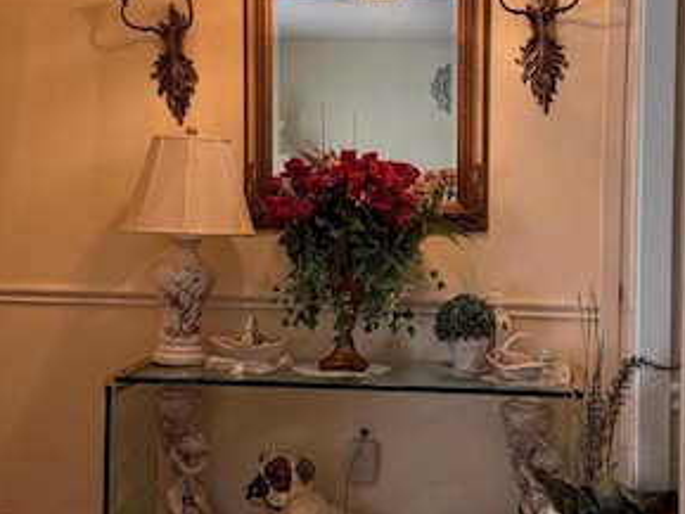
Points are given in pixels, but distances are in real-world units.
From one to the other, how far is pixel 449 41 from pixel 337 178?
0.61 metres

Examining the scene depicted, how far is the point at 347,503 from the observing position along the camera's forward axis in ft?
11.0

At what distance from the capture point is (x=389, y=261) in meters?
2.98

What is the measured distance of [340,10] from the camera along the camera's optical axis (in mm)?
3211

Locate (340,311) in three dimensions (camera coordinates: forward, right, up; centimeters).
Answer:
(305, -1, -16)

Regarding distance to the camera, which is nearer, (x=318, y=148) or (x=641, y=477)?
(x=641, y=477)

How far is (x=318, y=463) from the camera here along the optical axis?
3350 mm

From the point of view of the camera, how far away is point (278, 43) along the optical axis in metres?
3.24

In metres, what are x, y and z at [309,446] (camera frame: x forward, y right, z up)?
(3.36, -0.11, -0.61)

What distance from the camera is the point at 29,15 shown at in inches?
133

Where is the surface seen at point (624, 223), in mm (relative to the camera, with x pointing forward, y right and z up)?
(3070, 853, 101)

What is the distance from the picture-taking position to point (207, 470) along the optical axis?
3.36 metres

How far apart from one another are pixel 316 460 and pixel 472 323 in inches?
29.1

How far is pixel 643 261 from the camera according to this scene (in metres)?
1.92

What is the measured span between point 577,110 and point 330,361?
108 cm

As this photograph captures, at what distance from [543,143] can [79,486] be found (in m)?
1.91

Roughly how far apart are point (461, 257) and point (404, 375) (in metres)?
0.44

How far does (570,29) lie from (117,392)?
1.74m

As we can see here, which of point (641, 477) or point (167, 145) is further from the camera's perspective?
point (167, 145)

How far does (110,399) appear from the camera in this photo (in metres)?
2.92

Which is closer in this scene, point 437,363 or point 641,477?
point 641,477
